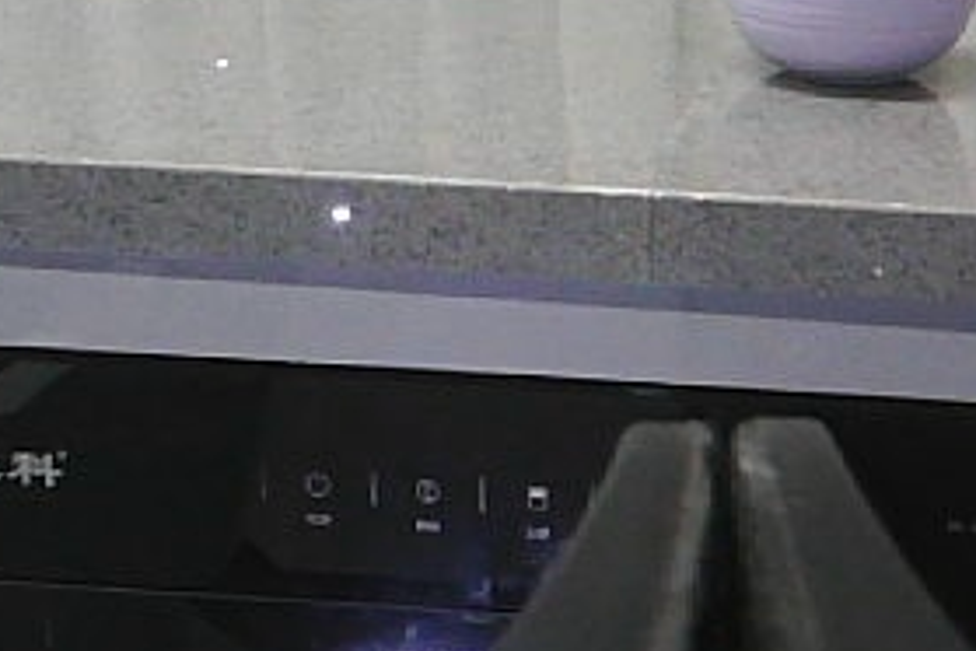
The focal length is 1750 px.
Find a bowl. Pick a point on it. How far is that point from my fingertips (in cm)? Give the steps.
Where the fingertips would meet: pixel (732, 554), depth ~ 12.0 cm
Bowl: pixel (851, 12), depth ~ 80.3 cm
Ahead = object depth - fingertip depth = 80.3 - 12.0 = 68.3 cm
Right of the fingertips ~ 5.5 cm
Down from the fingertips ~ -7.9 cm
Distance = sqrt(ahead**2 + right**2 + down**2) = sqrt(68.3**2 + 5.5**2 + (-7.9)**2) = 69.0 cm
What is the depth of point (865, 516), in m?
0.102
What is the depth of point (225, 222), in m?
0.697
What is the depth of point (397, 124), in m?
0.764
